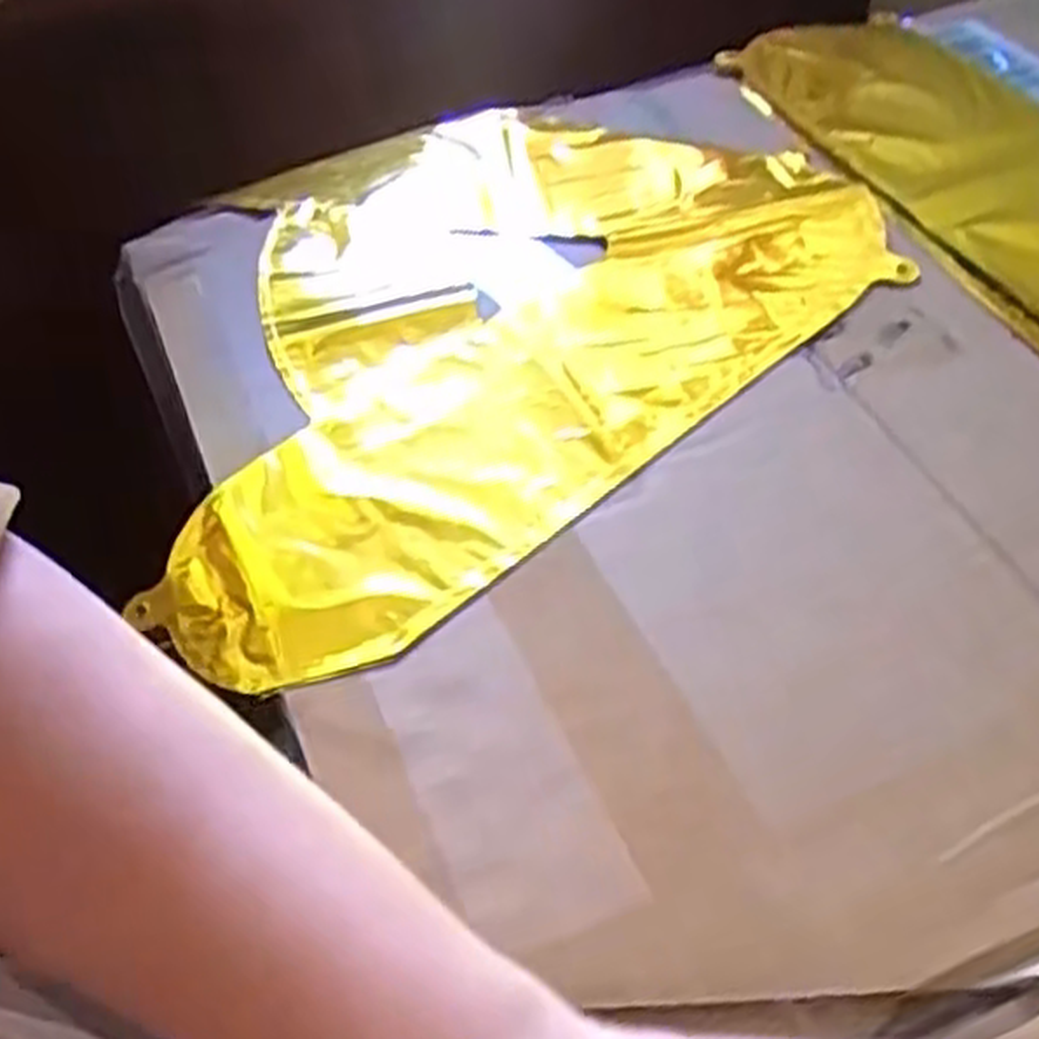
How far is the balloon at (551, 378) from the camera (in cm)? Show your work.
Endpoints: (143, 632), (801, 153)
Actual size ≈ 36.7 cm
Apparent size = √((801 − 143)² + (632 − 153)²) = 814 px
Focal length ≈ 1100 px
Depth = focal length × actual size ÷ apparent size = 1100 × 36.7 ÷ 814 = 49.6 cm
